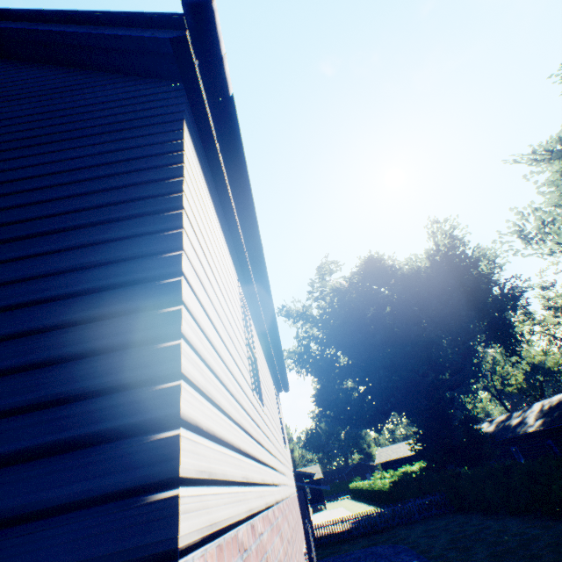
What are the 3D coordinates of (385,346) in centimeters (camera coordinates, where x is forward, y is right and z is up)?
(3353, 1242, -781)

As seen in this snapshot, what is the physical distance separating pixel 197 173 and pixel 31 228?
122 centimetres

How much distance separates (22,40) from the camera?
3.48m

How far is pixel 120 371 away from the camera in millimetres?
1086

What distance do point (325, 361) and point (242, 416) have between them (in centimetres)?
3691

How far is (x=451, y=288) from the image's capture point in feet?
98.2

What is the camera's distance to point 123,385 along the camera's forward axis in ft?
3.45

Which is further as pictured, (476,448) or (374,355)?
(374,355)

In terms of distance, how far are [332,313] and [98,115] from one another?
3208cm

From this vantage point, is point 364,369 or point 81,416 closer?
point 81,416

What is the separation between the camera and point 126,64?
9.83 ft

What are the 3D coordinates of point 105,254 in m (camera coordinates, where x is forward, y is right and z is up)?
(1.47, -0.92, 0.14)

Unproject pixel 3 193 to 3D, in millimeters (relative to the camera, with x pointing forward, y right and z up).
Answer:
(1896, -1875, 589)

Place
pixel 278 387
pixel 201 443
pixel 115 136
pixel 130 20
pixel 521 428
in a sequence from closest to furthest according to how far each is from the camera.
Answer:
pixel 201 443 < pixel 115 136 < pixel 130 20 < pixel 278 387 < pixel 521 428

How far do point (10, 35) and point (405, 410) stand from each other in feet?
118

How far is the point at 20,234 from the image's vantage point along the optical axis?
1628mm

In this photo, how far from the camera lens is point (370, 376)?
32344 millimetres

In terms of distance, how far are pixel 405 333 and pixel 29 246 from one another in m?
34.6

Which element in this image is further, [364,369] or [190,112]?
[364,369]

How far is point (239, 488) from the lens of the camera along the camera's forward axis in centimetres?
158

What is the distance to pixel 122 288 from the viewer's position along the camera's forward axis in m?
1.33

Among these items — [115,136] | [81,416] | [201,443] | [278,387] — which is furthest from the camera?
[278,387]

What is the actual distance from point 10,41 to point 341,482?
9427cm
